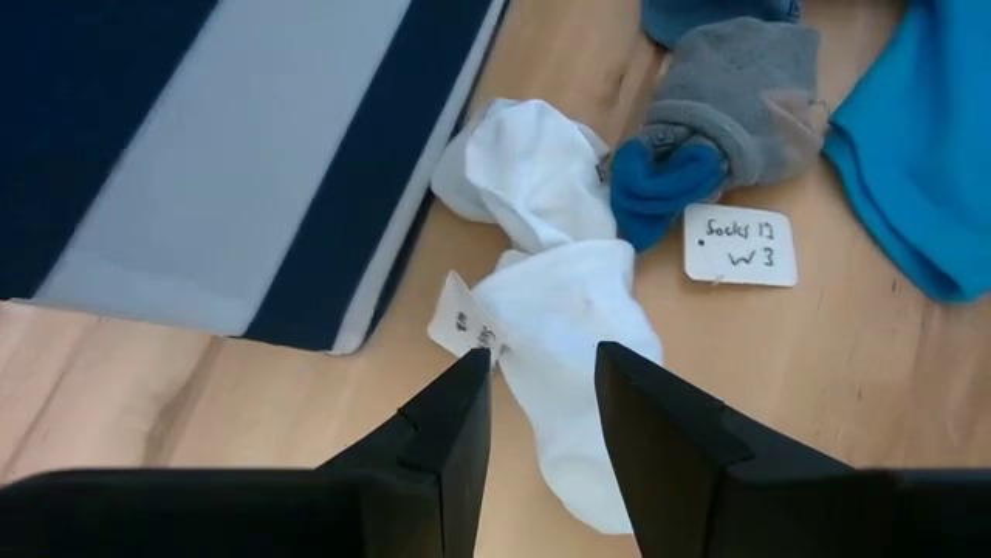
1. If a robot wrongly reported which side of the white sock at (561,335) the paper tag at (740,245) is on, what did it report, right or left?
Left
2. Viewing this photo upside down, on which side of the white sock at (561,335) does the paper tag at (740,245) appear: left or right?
Left
